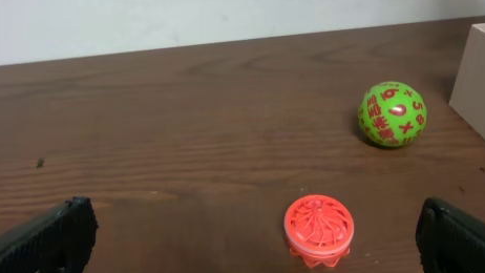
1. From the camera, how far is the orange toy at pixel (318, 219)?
0.260 meters
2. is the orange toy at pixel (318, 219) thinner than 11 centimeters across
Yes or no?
Yes
